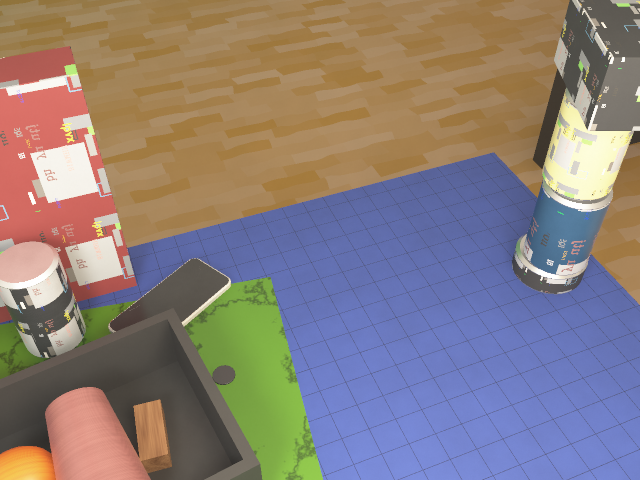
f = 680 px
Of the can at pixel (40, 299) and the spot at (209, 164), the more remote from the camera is the spot at (209, 164).
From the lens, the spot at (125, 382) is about 72.4cm away.
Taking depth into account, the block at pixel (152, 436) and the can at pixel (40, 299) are 17.9cm apart.
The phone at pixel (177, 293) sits 80.9cm from the camera.
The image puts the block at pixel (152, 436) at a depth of 65.4cm.
